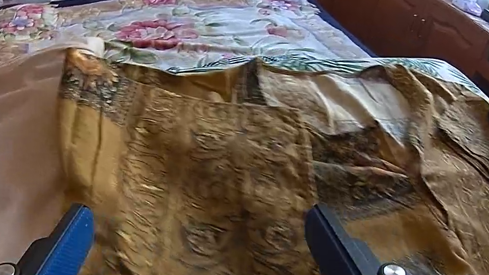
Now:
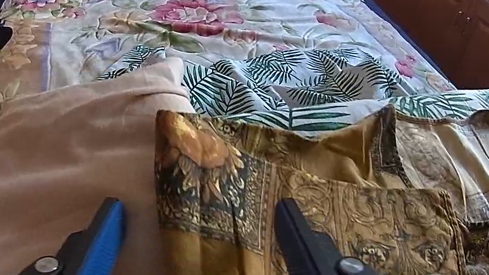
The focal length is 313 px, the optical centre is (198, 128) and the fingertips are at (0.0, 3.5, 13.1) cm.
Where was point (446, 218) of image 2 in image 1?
[292, 124]
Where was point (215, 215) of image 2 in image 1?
[88, 95]
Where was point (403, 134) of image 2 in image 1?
[275, 80]
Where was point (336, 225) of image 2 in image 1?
[181, 118]
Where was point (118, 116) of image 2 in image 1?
[50, 62]
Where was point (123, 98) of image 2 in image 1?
[53, 52]
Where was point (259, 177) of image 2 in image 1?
[128, 89]
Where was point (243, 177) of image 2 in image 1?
[116, 86]
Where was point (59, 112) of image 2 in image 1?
[16, 64]
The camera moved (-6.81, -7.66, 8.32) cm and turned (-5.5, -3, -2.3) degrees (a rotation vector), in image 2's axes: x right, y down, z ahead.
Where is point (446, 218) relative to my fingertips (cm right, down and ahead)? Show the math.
Same point in image 1: (292, 124)
Lens distortion: too large to triangulate
Estimated depth: about 13.8 cm
Right of the camera: about 14.9 cm
Down from the camera: about 5.4 cm
From the fingertips = (right, down, depth) - fingertips = (14.9, 5.4, 13.8) - (0.0, 3.5, 13.1) = (14.9, 1.9, 0.7) cm
Would the fingertips close on that exact spot? no
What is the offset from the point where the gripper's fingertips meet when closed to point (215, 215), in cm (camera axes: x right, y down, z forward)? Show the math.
Same point in image 1: (88, 95)
Lens distortion: small
Without the rotation = (88, 95) rotated by (5.5, 3, 2.3) degrees = (107, 61)
Shift in y = 61 - 215 = -154 px
Pixels from centre = 61 - 128 = -67 px
Depth = (focal length * move down - pixels from centre * move ahead) / shift = (313 * (-7.66) - (-67) * 8.32) / (-154) = (-2397.58 - (-557.44)) / (-154) = -1840.14 / (-154) = 11.9 cm
Right of the camera = (x - centre x) * depth / focal length = (215 - 198) * 11.9 / 313 = 0.6 cm
Down from the camera = (y - centre y) * depth / focal length = (215 - 128) * 11.9 / 313 = 3.3 cm
From the fingertips = (right, down, depth) - fingertips = (0.6, 3.3, 11.9) - (0.0, 3.5, 13.1) = (0.6, -0.2, -1.2) cm
Would the fingertips close on that exact spot? yes
